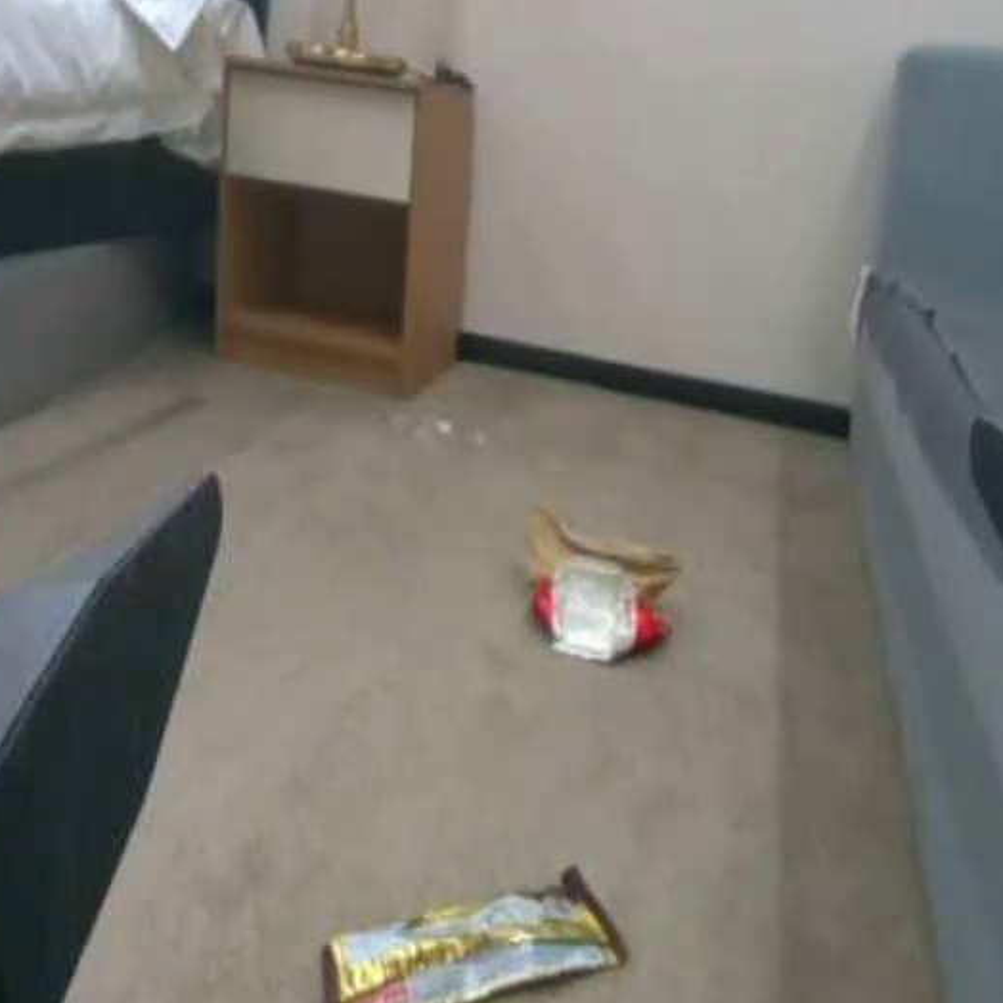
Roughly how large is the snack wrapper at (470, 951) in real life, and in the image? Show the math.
Physical size ≈ 20.5 cm
Edges: (325, 993), (605, 914)
Apparent size = √((605 - 325)² + (993 - 914)²) = 291 px
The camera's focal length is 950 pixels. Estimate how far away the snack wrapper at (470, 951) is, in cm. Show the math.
Depth = focal length · physical size / apparent size = 950 · 20.5 / 291 = 66.9 cm
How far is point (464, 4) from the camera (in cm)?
196.2
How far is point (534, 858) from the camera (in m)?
0.74
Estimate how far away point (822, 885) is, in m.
0.75
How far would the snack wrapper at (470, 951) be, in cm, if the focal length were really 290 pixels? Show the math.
Depth = focal length · physical size / apparent size = 290 · 20.5 / 291 = 20.4 cm
